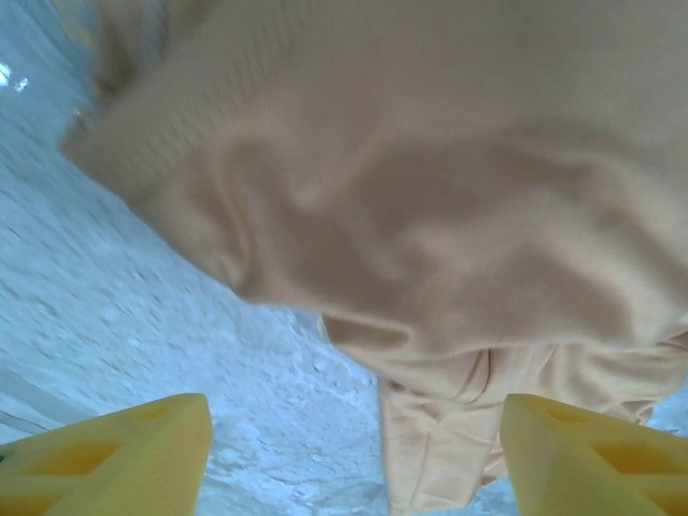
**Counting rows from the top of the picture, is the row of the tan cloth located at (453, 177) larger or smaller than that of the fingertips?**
smaller

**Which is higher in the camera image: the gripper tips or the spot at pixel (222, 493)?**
the gripper tips

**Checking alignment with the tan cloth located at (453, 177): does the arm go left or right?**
right

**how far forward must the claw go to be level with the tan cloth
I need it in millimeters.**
33

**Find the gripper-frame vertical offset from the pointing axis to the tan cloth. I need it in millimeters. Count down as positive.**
-45

